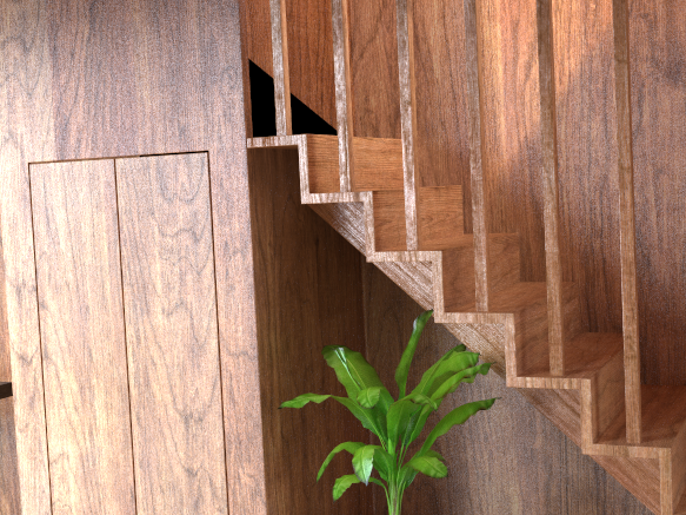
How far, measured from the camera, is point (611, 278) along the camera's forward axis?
141 inches

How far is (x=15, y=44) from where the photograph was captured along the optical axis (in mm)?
3509

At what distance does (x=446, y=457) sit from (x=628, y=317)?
130 centimetres

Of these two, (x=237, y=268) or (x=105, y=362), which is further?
(x=105, y=362)

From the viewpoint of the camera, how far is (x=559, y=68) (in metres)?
3.59

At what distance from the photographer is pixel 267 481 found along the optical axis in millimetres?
3262

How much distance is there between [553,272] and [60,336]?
5.54 feet

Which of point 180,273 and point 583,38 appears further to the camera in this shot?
point 583,38

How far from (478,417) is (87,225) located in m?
1.55

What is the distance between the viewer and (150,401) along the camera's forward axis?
134 inches

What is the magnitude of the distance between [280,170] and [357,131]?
2.08 ft

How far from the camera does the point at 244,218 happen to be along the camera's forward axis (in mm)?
3200

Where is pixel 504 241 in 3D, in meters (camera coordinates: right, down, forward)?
(0.55, -0.06, 3.53)

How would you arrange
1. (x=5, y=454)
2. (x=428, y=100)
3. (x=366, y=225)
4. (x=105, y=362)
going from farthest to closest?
(x=5, y=454) > (x=428, y=100) > (x=105, y=362) > (x=366, y=225)

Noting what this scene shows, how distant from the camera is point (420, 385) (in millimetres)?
3304

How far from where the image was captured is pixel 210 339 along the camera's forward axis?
10.8 feet

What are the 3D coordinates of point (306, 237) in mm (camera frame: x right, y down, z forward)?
(-123, -68, 3534)

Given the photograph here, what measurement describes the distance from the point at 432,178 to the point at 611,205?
0.65m

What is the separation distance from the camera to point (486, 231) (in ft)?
9.63

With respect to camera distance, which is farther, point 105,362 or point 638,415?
point 105,362

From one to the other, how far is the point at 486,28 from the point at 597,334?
1.14 meters

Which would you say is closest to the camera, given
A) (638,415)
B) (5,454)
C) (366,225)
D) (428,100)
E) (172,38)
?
(638,415)

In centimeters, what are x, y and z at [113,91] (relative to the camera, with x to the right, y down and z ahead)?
(-74, -53, 336)
